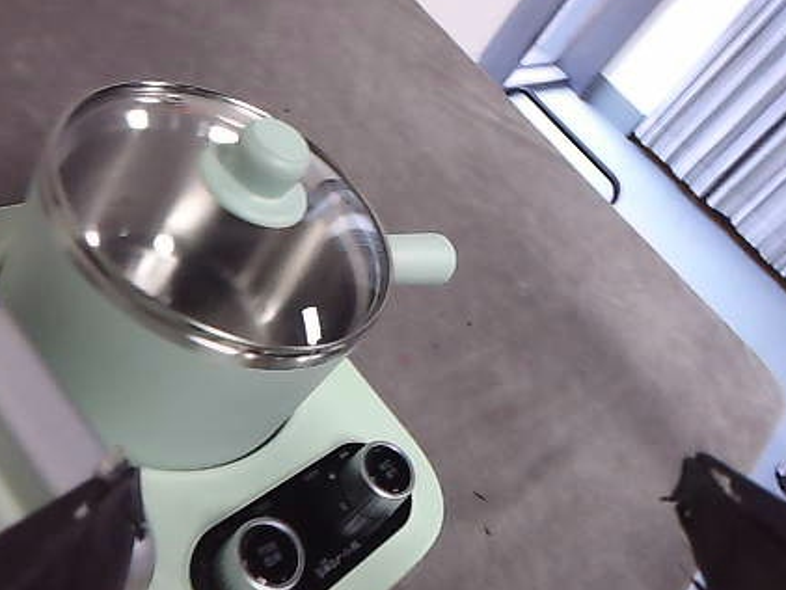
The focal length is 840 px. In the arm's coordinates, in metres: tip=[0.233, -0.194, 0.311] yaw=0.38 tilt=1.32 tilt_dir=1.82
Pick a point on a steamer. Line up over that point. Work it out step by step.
Steamer: pixel (159, 375)
Going straight down, the gripper lands: below the picture
Gap right in the picture ≈ -0.028 m
Gap up in the picture ≈ 0.160 m
Picture right, in the arm's axes = (cos(yaw), sin(yaw)) = (cos(0.38), sin(0.38)) = (0.929, 0.371)
Picture up, in the arm's axes = (-sin(yaw), cos(yaw)) = (-0.371, 0.929)
Move = gap right × picture right + gap up × picture up = -0.028 × (0.929, 0.371) + 0.160 × (-0.371, 0.929) = (-0.085, 0.138) m
Goal = tip + move = (0.233, -0.194) + (-0.085, 0.138) = (0.148, -0.056) m
Distance to move = √((-0.085)² + 0.138²) = 0.162 m
Lined up already (within 0.02 m)? 0.162 ≥ 0.02, so no
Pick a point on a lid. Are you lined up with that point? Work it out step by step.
Lid: pixel (216, 216)
Going straight down, the gripper lands: below the picture
Gap right in the picture ≈ -0.031 m
Gap up in the picture ≈ 0.215 m
Picture right, in the arm's axes = (cos(yaw), sin(yaw)) = (cos(0.38), sin(0.38)) = (0.929, 0.371)
Picture up, in the arm's axes = (-sin(yaw), cos(yaw)) = (-0.371, 0.929)
Move = gap right × picture right + gap up × picture up = -0.031 × (0.929, 0.371) + 0.215 × (-0.371, 0.929) = (-0.109, 0.188) m
Goal = tip + move = (0.233, -0.194) + (-0.109, 0.188) = (0.124, -0.006) m
Distance to move = √((-0.109)² + 0.188²) = 0.217 m
Lined up (within 0.02 m)? 0.217 ≥ 0.02, so no
